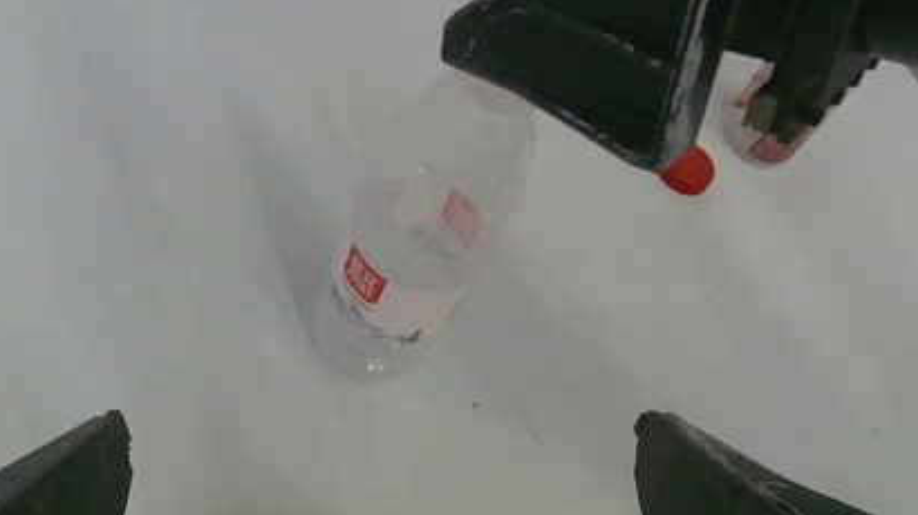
Prompt: State the lateral offset of the label located at <399, 314> with respect to the gripper tips.
Response: Just about 0.7 centimetres to the right.

Prompt: Measure how far the bottle located at <444, 180> is from the gripper's fingertips.
Response: Something like 20.8 centimetres.

Prompt: Is the label located at <399, 314> still farther away than 30 centimetres along the line the tool tip is pointing?
Response: no

